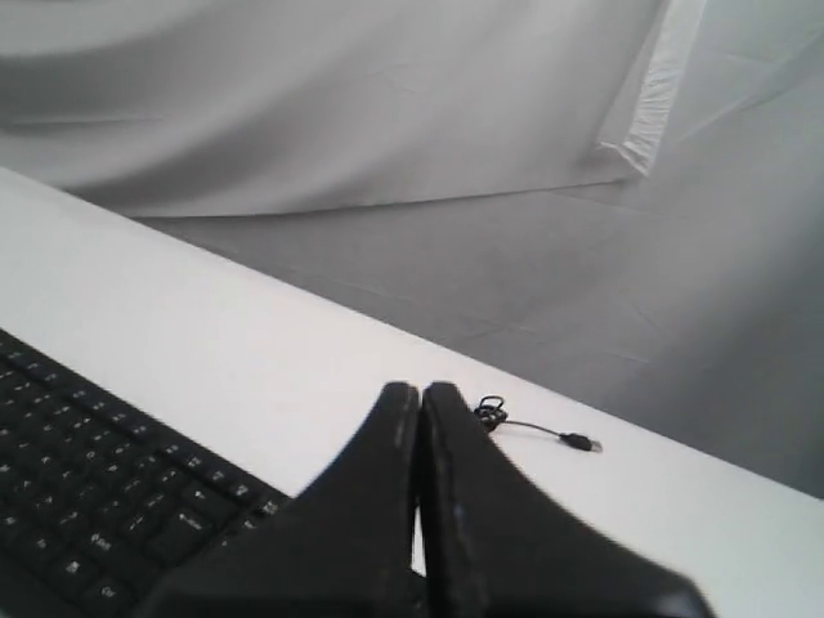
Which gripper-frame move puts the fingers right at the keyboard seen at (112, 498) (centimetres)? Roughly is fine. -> 17 cm to the left, then 17 cm down, then 21 cm forward
